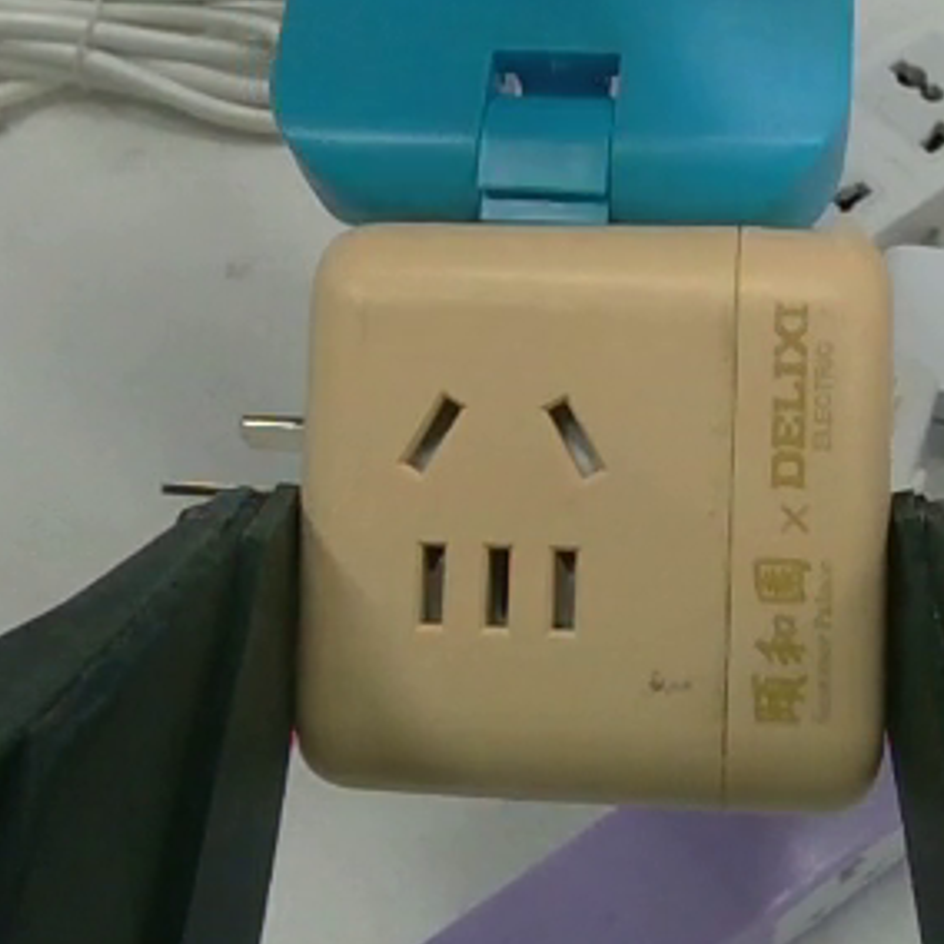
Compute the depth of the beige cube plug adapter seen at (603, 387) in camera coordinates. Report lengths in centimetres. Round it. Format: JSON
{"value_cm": 14}
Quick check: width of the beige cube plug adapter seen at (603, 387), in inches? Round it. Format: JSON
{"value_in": 2}
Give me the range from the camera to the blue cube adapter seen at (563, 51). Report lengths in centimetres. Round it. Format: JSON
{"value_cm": 16}
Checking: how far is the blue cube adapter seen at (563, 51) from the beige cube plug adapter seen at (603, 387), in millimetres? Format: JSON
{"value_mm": 42}
